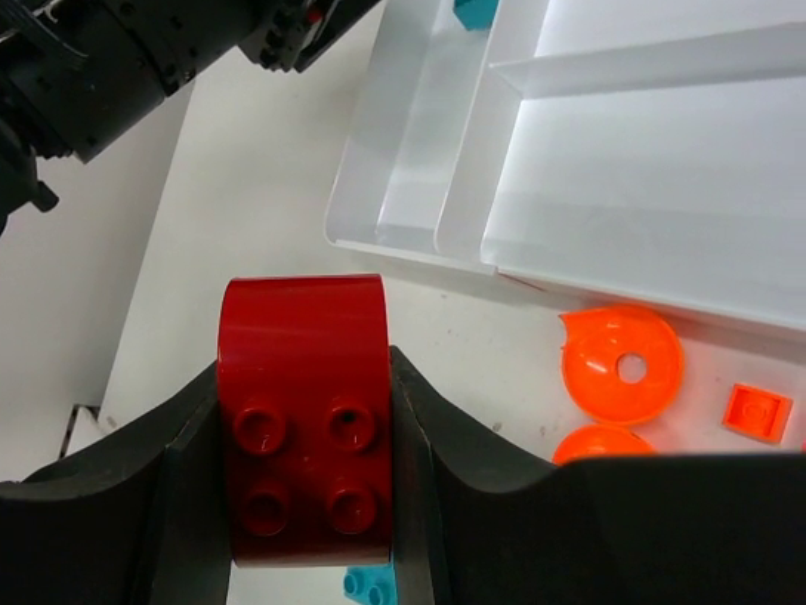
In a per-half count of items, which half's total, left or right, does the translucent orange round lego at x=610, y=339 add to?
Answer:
right
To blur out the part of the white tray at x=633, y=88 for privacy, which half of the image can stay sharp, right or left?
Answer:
left
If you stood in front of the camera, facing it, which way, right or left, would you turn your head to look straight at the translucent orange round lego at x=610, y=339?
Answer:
left
